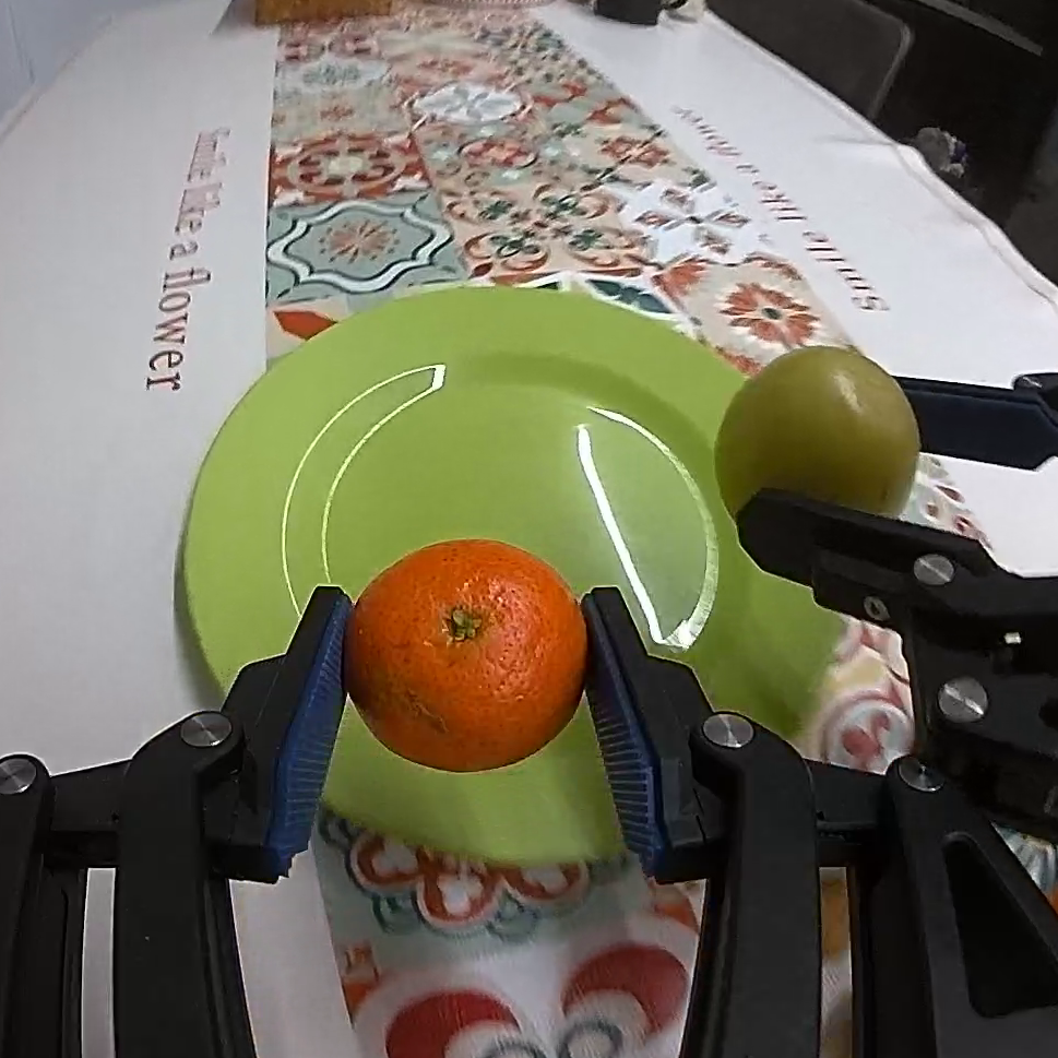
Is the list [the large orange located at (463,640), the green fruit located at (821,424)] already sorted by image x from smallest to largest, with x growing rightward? yes
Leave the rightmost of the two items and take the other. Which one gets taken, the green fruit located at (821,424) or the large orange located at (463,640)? the large orange
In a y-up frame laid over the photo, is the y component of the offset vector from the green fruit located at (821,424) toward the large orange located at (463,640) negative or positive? negative
